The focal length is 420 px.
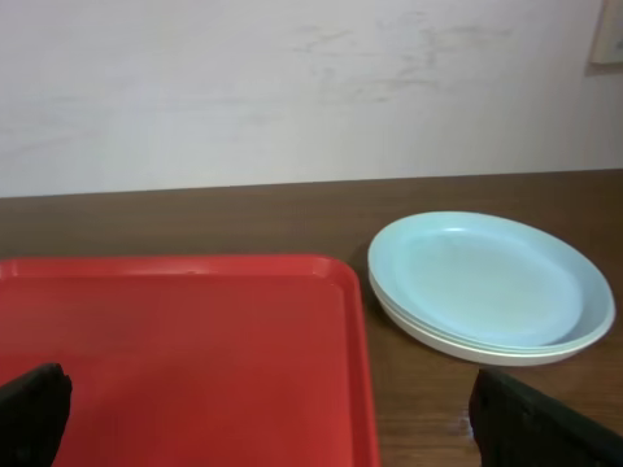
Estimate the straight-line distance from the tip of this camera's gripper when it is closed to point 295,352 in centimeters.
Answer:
24.5

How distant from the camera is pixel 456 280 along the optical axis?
15.27 inches

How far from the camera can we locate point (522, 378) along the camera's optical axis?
1.014ft

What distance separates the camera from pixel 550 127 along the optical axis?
1.896 feet

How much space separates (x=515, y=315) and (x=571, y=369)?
0.05 metres

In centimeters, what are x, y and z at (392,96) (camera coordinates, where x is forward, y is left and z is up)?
(55.9, -10.4, 17.8)

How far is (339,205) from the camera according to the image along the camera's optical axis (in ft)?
1.81

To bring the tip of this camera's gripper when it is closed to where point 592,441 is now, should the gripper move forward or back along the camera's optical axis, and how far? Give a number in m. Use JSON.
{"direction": "back", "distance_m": 0.028}

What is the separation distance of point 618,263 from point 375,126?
12.12 inches

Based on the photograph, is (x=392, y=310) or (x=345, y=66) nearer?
(x=392, y=310)

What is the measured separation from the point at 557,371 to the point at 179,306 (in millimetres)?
304

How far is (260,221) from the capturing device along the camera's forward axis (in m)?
0.53

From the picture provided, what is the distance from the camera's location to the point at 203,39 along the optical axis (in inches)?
20.72

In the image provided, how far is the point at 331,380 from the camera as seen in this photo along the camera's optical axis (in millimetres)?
306

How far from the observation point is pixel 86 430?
0.27m

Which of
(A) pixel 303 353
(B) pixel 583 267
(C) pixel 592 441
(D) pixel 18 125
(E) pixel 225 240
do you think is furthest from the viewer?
(D) pixel 18 125

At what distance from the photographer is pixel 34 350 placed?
0.34 meters

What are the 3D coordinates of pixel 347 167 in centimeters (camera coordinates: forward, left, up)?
(61.2, -4.9, 9.4)

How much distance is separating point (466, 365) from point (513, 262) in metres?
0.13

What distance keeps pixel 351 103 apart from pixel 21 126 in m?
0.48

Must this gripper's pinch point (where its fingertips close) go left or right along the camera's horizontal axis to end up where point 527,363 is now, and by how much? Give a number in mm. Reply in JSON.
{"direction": "right", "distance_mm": 160}

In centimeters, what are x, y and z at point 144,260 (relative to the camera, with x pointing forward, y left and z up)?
(42.7, 17.6, -2.8)

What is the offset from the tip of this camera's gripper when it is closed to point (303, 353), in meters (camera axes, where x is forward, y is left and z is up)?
(0.236, -0.003, -0.059)

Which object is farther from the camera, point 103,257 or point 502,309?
point 103,257

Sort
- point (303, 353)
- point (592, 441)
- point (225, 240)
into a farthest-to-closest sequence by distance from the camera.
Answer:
1. point (225, 240)
2. point (303, 353)
3. point (592, 441)

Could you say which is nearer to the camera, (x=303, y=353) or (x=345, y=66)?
(x=303, y=353)

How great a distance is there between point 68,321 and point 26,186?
15.01 inches
